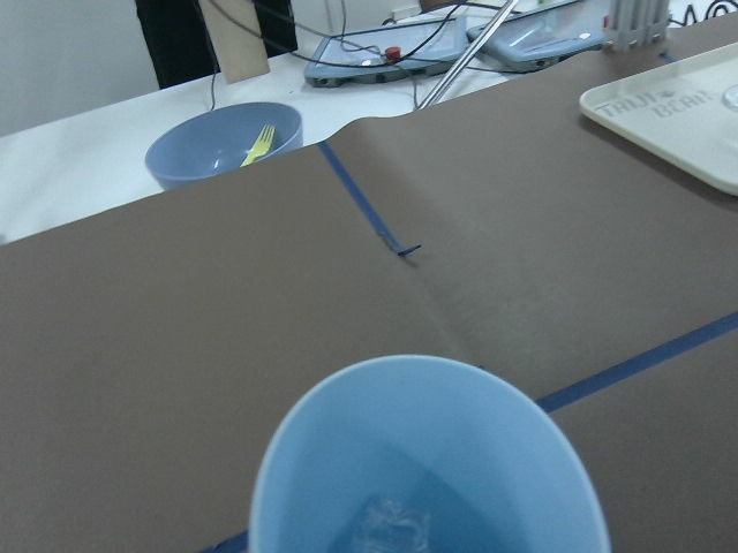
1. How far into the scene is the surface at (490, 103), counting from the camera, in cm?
59.0 centimeters
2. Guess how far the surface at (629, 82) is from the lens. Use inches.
21.8 inches
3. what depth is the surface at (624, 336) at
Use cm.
32.5 centimeters
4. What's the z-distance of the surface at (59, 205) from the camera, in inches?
31.3 inches
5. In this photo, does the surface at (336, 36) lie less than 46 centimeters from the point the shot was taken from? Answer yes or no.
no
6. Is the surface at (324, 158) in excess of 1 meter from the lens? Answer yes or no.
no
